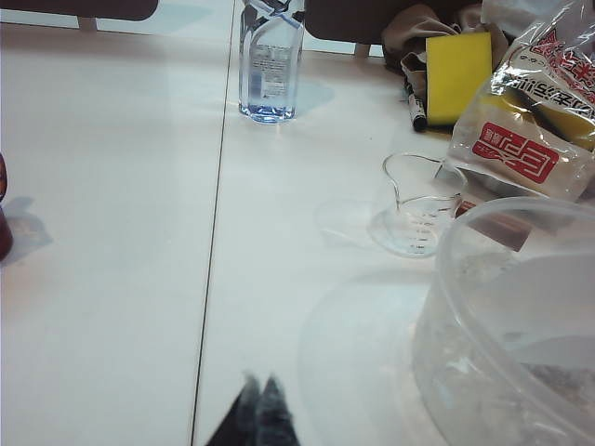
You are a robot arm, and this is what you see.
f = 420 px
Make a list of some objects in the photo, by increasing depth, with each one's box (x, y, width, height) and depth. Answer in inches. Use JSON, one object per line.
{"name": "clear plastic food package", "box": [449, 0, 146, 201], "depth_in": 13.4}
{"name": "clear measuring cup", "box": [368, 153, 99, 104], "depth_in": 14.6}
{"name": "clear water bottle", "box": [239, 0, 65, 124], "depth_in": 15.5}
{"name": "yellow sponge", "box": [426, 33, 66, 92], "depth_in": 18.6}
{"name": "black marker pen", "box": [404, 79, 24, 53], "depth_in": 18.7}
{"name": "brown cloth", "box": [382, 4, 127, 96], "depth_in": 22.3}

